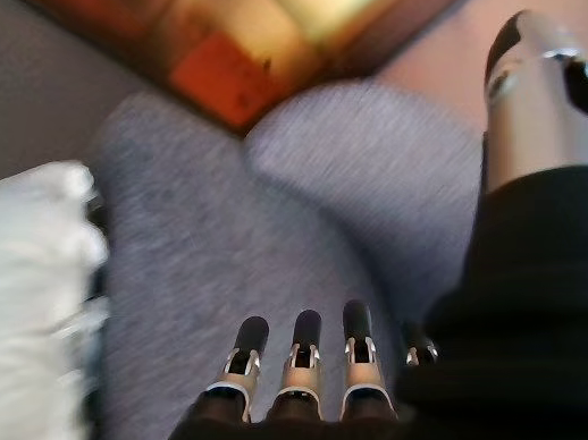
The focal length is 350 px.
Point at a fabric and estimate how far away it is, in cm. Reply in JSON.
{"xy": [363, 147], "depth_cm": 60.5}
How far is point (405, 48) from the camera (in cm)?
109.0
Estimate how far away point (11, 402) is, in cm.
26.0
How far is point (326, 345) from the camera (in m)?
0.507
